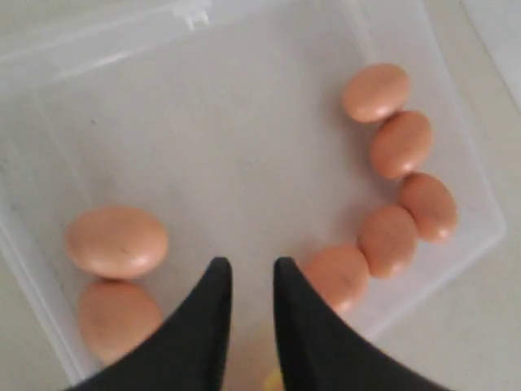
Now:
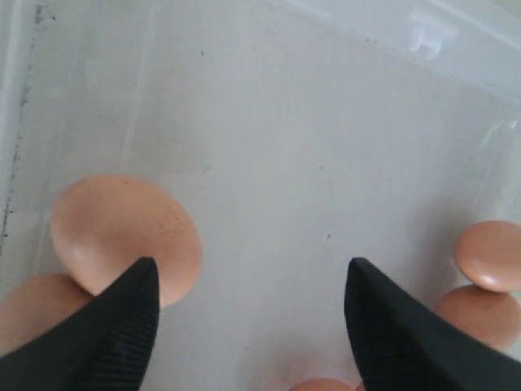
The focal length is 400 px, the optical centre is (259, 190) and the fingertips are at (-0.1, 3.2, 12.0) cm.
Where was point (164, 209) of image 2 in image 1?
[121, 213]
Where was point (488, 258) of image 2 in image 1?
[366, 99]
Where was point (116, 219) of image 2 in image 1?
[97, 232]
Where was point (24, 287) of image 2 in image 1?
[81, 297]
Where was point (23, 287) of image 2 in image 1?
[81, 297]
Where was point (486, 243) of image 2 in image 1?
[358, 90]
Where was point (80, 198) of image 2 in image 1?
[72, 233]
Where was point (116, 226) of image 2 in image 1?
[99, 235]
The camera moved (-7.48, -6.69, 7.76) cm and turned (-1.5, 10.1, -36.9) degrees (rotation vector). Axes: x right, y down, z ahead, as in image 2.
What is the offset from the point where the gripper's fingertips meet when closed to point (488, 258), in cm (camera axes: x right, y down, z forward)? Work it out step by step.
Same point in image 1: (366, 99)
Lens distortion: small
Corrected for the turn = (366, 99) rotated by (1.5, -10.1, 36.9) degrees = (333, 151)
Disparity in x = 333 − 488 = -155 px
Pixels from centre = 333 − 259 = 74 px
Depth = (focal length × move right − pixels from centre × move ahead) / disparity = (400 × (-7.48) − 74 × 7.76) / (-155) = (-2992 − 574.24) / (-155) = -3566.24 / (-155) = 23.0 cm
Right of the camera ≈ 12.9 cm
Down from the camera ≈ 3.8 cm
From the fingertips = (right, down, depth) − fingertips = (12.9, 3.8, 23.0) − (-0.1, 3.2, 12.0) = (13.0, 0.6, 11.0) cm
Would the fingertips close on that exact spot? no
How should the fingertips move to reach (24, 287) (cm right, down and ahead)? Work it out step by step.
Same point in image 1: (81, 297)
Lens distortion: small
Corrected for the turn = (81, 297) rotated by (1.5, -10.1, 36.9) degrees = (-37, 132)
Disparity in y = 132 − 287 = -155 px
Pixels from centre = 132 − 190 = -58 px
Depth = (focal length × move down − pixels from centre × move ahead) / disparity = (400 × (-6.69) − (-58) × 7.76) / (-155) = (-2676 − (-450.08)) / (-155) = -2225.92 / (-155) = 14.4 cm
Right of the camera ≈ -8.3 cm
Down from the camera ≈ 3.4 cm
From the fingertips = (right, down, depth) − fingertips = (-8.3, 3.4, 14.4) − (-0.1, 3.2, 12.0) = (-8.2, 0.2, 2.4) cm
Would the fingertips close on that exact spot? no
